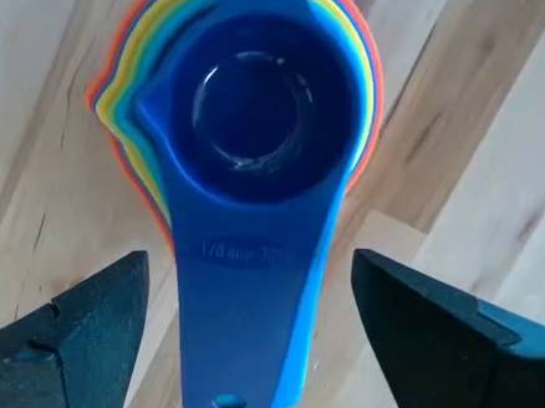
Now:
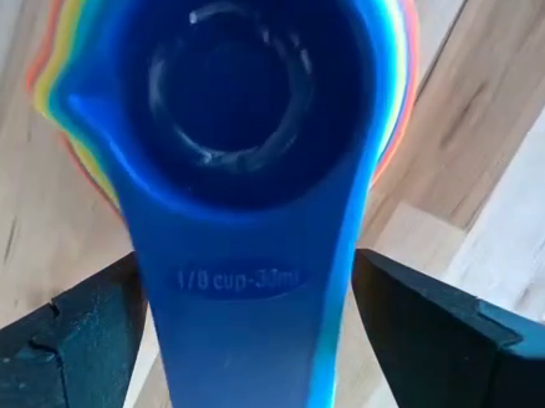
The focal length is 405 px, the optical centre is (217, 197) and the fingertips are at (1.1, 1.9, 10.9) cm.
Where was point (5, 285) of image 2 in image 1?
[32, 273]
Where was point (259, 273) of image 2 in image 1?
[262, 249]
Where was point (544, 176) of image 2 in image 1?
[486, 190]
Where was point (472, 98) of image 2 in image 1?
[430, 124]
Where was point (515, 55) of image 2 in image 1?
[463, 91]
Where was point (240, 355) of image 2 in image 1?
[241, 313]
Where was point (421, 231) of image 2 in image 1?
[389, 233]
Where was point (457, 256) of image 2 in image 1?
[418, 254]
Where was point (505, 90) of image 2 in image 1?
[455, 119]
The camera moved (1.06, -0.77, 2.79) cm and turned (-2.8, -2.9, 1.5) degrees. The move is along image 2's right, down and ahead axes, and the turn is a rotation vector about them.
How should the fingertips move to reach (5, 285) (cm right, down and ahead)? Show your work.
Match in image 1: (32, 273)
Lens distortion: small
Corrected for the turn = (32, 273) rotated by (2.8, 2.9, -1.5) degrees = (59, 256)
Parallax in x = 59 - 5 = 54 px
Pixels from centre = 59 - 217 = -158 px
Depth = (focal length * move right - pixels from centre * move ahead) / parallax = (405 * 1.06 - (-158) * 2.79) / 54 = (429.3 - (-440.82)) / 54 = 870.12 / 54 = 16.1 cm
Right of the camera = (x - centre x) * depth / focal length = (5 - 217) * 16.1 / 405 = -8.4 cm
Down from the camera = (y - centre y) * depth / focal length = (285 - 197) * 16.1 / 405 = 3.5 cm
Offset = (right, down, depth) - fingertips = (-8.4, 3.5, 16.1) - (1.1, 1.9, 10.9) = (-9.5, 1.6, 5.2) cm
If I closed now, would that point be between the fingertips? no
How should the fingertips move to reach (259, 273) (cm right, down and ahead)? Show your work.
Match in image 1: (262, 249)
Lens distortion: small
Corrected for the turn = (262, 249) rotated by (2.8, 2.9, -1.5) degrees = (284, 228)
Parallax in y = 228 - 273 = -45 px
Pixels from centre = 228 - 197 = 31 px
Depth = (focal length * move down - pixels from centre * move ahead) / parallax = (405 * (-0.77) - 31 * 2.79) / (-45) = (-311.85 - 86.49) / (-45) = -398.34 / (-45) = 8.9 cm
Right of the camera = (x - centre x) * depth / focal length = (259 - 217) * 8.9 / 405 = 0.9 cm
Down from the camera = (y - centre y) * depth / focal length = (273 - 197) * 8.9 / 405 = 1.7 cm
Offset = (right, down, depth) - fingertips = (0.9, 1.7, 8.9) - (1.1, 1.9, 10.9) = (-0.2, -0.2, -2.0) cm
If I closed now, would that point be between the fingertips? yes
